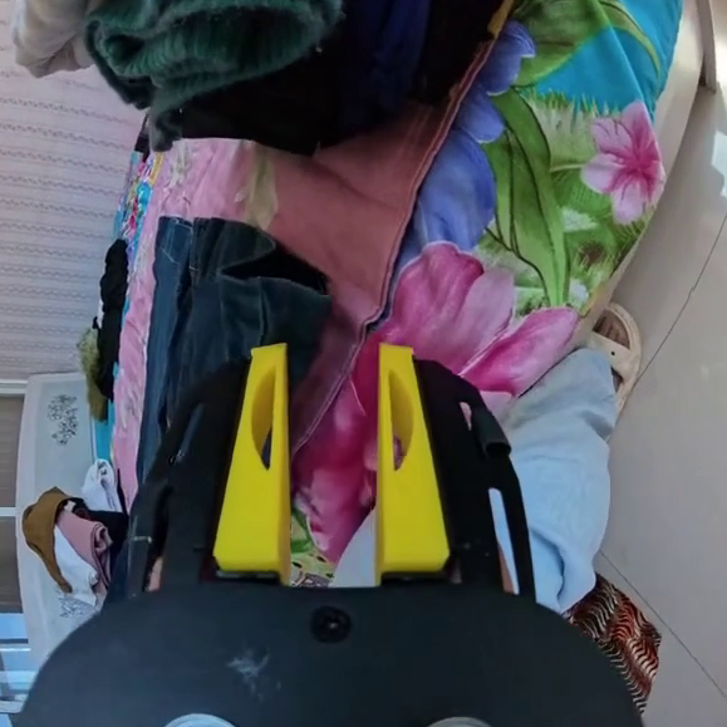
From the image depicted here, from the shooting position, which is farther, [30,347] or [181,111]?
[30,347]

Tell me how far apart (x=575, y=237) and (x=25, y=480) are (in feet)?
7.568

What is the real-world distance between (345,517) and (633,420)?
588 millimetres

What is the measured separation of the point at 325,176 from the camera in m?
0.219

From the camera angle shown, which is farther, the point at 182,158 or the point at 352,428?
the point at 182,158

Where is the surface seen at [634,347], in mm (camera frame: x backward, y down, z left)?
(-514, -23, -474)

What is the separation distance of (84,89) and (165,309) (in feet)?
5.762

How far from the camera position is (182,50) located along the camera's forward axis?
10.2 centimetres

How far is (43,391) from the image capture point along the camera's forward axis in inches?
67.20

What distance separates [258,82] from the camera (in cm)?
13.8

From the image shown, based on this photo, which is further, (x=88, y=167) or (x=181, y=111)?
(x=88, y=167)

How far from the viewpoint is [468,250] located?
180 millimetres

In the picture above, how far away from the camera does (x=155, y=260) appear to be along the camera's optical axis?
55.7 centimetres

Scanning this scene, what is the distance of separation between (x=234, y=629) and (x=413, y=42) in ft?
0.635

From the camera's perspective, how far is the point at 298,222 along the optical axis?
24.3cm

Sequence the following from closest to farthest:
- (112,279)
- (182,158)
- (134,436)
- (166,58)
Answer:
1. (166,58)
2. (182,158)
3. (134,436)
4. (112,279)

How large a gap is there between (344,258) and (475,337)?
9.4 cm

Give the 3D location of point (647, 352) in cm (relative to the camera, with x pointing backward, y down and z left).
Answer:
(-52.6, -1.4, -51.8)

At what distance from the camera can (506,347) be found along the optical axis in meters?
0.197

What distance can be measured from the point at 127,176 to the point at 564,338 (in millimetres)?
1972

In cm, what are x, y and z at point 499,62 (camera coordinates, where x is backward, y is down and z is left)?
(-14.1, -16.1, -7.8)

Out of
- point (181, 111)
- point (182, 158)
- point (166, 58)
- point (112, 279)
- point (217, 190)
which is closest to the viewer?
point (166, 58)

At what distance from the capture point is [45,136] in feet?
3.512
